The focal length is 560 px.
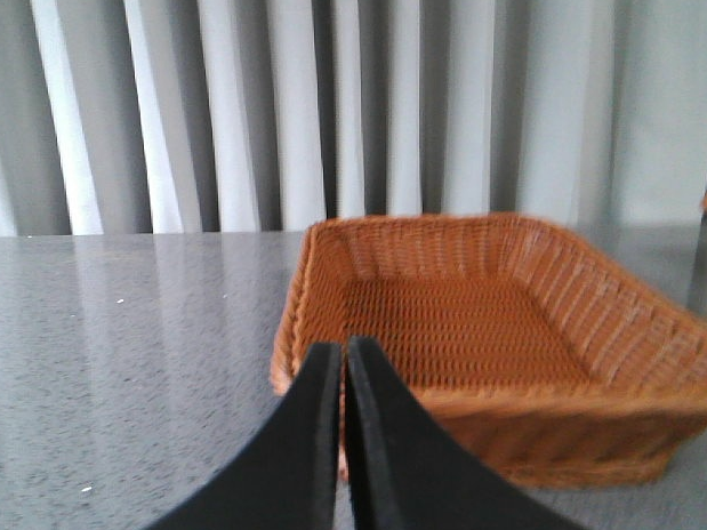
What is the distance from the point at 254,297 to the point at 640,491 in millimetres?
357

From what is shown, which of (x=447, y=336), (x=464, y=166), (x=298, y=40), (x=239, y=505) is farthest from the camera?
(x=464, y=166)

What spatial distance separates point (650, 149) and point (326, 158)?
0.43 m

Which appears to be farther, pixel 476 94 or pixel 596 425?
pixel 476 94

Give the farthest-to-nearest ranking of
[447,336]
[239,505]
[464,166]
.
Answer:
[464,166]
[447,336]
[239,505]

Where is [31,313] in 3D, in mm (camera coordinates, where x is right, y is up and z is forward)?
(-292, -44, 515)

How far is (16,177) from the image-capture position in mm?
758

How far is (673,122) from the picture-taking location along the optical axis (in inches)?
28.66

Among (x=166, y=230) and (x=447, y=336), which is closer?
(x=447, y=336)

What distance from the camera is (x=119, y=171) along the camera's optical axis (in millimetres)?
761

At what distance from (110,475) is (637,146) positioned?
725mm

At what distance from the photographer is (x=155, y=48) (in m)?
0.69

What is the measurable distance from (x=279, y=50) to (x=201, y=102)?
13.1cm

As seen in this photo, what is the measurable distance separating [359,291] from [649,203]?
0.48m

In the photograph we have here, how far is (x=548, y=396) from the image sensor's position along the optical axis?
0.26 meters

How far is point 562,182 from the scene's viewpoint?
76.1 centimetres

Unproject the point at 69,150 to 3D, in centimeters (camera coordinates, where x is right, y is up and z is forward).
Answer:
(-37.3, 15.1, 73.3)

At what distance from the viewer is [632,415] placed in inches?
10.12

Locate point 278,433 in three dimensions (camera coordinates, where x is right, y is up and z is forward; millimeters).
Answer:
(-10, -23, 79)

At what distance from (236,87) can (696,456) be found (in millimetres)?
616

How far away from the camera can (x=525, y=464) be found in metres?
0.29

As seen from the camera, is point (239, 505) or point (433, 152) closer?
point (239, 505)

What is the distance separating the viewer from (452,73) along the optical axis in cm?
72.5
